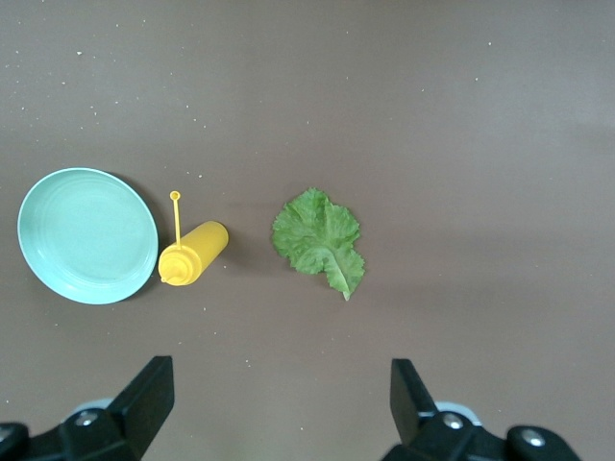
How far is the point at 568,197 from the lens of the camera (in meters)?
0.527

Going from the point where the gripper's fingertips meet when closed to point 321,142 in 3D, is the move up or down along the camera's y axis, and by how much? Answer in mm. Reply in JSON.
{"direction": "up", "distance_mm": 184}

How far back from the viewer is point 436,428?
101mm

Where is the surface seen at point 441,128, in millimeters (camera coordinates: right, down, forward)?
(180, -143, 508)

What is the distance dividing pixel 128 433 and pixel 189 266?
11.72 inches

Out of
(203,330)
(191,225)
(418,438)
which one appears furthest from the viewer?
(203,330)

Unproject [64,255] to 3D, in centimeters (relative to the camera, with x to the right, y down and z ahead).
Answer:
(-36.4, 3.5, 54.8)

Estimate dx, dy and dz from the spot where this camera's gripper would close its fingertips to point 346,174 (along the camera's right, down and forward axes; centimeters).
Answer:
(6.2, -14.1, 36.0)

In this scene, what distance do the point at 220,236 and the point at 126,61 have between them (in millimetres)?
266

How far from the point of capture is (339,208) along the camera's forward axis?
521 mm

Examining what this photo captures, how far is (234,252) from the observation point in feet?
1.804

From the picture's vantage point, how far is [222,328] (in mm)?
576

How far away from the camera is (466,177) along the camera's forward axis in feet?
1.713

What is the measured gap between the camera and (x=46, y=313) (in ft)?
1.885

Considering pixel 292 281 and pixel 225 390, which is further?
pixel 225 390

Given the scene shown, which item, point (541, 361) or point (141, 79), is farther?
point (541, 361)

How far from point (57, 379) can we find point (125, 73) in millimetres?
494

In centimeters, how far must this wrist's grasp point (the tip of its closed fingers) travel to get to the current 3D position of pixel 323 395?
48.2

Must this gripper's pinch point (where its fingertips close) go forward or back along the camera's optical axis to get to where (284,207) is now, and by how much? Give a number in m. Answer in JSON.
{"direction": "forward", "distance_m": 0.369}

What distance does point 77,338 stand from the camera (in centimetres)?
58.3

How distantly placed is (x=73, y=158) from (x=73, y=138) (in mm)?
28

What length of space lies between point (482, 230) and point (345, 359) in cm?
28.5

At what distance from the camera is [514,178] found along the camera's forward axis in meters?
0.522

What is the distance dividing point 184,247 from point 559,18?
1.812 ft

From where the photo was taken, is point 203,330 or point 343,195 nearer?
point 343,195

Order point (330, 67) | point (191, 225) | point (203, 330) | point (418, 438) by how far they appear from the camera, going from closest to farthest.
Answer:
1. point (418, 438)
2. point (330, 67)
3. point (191, 225)
4. point (203, 330)

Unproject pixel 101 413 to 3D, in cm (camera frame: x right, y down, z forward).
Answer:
(-6.3, 5.5, 11.1)
